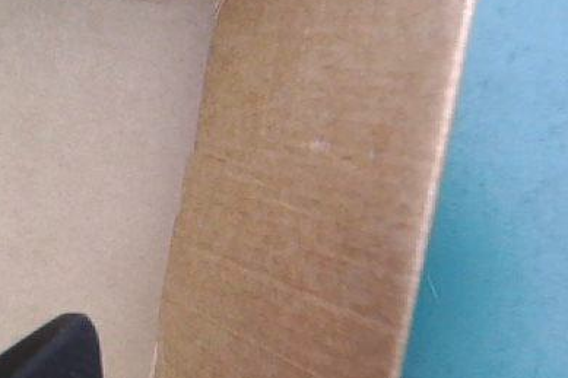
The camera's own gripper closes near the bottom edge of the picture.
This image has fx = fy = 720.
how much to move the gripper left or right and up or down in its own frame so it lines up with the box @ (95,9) 9.2 cm to the left, 3.7 cm up.
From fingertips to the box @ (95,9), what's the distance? 20.0 cm.
